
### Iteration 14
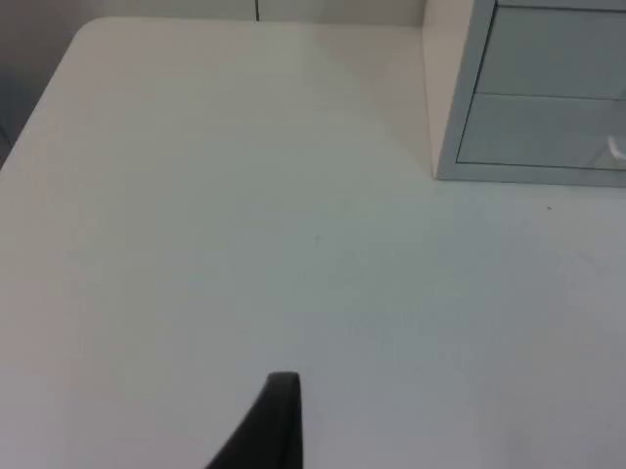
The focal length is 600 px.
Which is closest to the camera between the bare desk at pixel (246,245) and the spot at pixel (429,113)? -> the bare desk at pixel (246,245)
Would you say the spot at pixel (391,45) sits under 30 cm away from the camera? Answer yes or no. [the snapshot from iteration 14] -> no
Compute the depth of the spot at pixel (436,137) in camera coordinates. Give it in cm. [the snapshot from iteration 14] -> ~56.3 cm

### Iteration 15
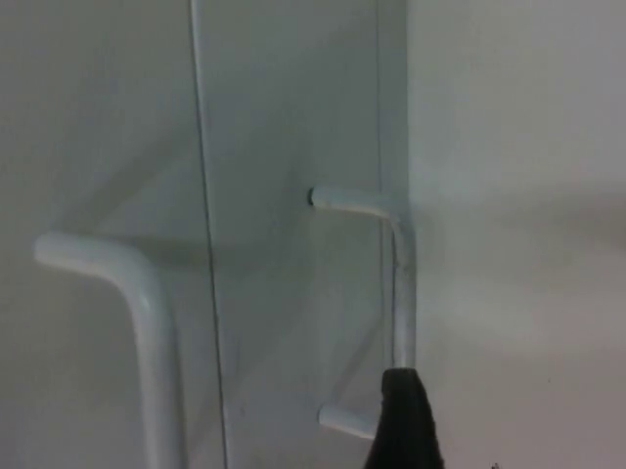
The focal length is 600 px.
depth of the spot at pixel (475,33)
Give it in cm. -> ~18.5 cm
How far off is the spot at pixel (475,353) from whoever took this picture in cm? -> ~20.2 cm
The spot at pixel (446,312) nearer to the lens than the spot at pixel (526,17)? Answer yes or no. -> no
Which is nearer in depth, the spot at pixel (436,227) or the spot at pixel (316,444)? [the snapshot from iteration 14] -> the spot at pixel (316,444)

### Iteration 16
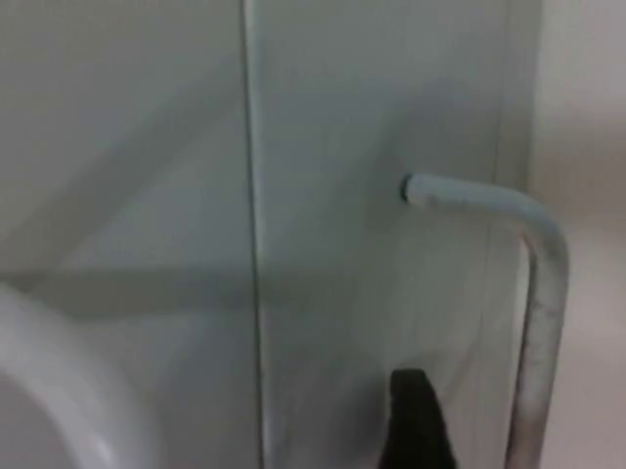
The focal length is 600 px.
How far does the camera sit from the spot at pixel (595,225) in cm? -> ~13.7 cm

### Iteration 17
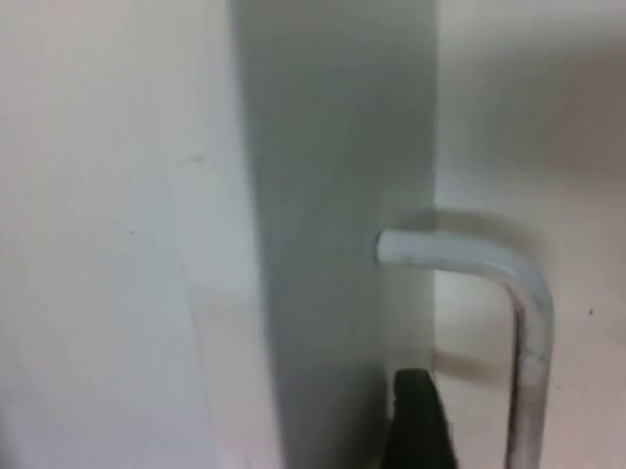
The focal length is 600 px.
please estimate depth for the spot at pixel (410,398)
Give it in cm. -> ~10.2 cm
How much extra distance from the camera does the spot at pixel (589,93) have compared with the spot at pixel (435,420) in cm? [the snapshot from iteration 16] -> ~3.7 cm
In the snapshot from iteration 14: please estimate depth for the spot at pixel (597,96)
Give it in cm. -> ~48.0 cm
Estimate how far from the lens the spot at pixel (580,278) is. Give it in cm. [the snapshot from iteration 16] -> ~14.2 cm
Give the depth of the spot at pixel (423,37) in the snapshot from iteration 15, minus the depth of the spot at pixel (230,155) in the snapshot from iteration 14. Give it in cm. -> -38.5 cm
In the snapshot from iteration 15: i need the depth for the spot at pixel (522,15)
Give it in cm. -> ~17.6 cm
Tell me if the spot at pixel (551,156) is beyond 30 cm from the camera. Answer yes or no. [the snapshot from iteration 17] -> no
